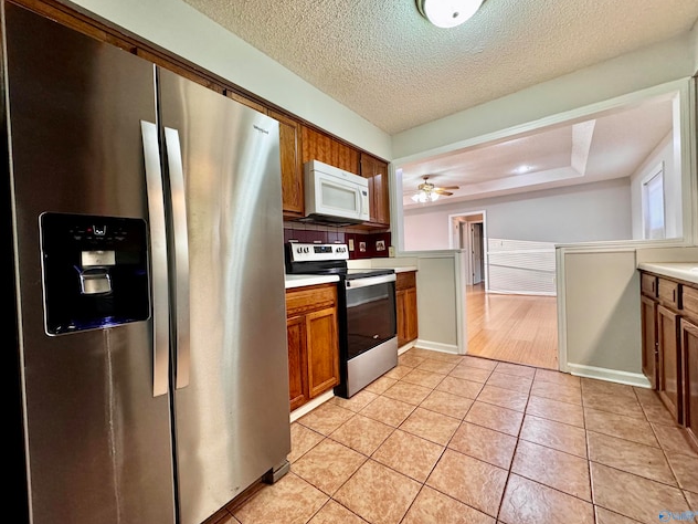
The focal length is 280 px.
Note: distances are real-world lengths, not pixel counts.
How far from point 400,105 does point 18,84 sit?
2.46m

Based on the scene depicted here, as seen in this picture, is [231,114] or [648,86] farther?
[648,86]

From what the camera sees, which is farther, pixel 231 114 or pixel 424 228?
pixel 424 228

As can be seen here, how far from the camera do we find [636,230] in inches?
195

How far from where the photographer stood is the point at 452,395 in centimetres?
200

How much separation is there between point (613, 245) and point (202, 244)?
2.71m

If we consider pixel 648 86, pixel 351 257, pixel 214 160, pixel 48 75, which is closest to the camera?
pixel 48 75

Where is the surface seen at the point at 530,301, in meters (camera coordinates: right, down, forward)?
(3.52, 0.76, 5.45)

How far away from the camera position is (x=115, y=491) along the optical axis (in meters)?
0.83

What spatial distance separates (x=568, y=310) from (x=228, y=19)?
309 centimetres

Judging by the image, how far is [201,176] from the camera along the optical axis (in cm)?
101

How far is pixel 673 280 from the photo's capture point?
1450 millimetres

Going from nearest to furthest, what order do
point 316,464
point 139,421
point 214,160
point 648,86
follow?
point 139,421
point 214,160
point 316,464
point 648,86

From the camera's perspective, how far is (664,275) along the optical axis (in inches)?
60.8

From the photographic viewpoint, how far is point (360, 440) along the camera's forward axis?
5.10ft

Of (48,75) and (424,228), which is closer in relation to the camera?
(48,75)

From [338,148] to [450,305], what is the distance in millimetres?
1864

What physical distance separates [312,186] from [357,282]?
2.67ft

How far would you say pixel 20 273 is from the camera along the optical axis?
69 cm

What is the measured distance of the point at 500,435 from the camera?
1.55 metres

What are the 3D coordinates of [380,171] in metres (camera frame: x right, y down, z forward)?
(0.35, -0.99, 3.10)

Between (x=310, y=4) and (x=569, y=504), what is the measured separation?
2.59 meters

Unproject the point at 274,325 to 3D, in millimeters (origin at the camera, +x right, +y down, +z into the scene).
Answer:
(-334, 285, 1268)
